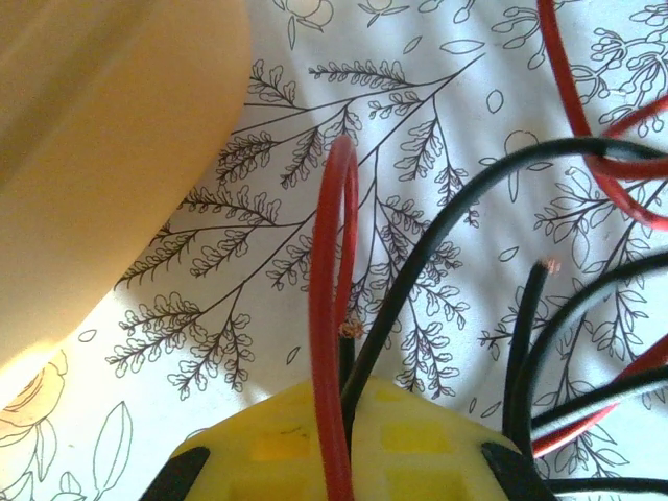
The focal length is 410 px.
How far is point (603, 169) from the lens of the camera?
0.097 meters

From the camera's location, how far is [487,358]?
9.7cm

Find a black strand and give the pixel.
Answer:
(391, 311)

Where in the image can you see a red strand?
[332,261]

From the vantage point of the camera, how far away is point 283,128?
4.11 inches

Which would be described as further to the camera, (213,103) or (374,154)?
(374,154)

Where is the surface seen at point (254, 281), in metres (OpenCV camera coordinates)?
(-0.020, 0.007, 0.100)

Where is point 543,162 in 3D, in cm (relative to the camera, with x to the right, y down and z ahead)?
(5.2, -2.3, 10.2)

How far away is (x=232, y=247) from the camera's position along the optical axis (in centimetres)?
10.1

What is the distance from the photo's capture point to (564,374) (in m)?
0.096

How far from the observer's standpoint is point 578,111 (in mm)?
103

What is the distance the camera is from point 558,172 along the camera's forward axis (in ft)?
0.335

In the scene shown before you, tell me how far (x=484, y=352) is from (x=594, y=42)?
8.6 cm

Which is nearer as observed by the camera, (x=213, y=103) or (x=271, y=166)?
(x=213, y=103)

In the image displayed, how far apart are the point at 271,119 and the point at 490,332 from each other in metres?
0.076

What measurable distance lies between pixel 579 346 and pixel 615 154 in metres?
0.046

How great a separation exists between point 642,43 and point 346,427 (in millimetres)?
121

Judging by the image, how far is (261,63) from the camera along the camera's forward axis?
10.7cm
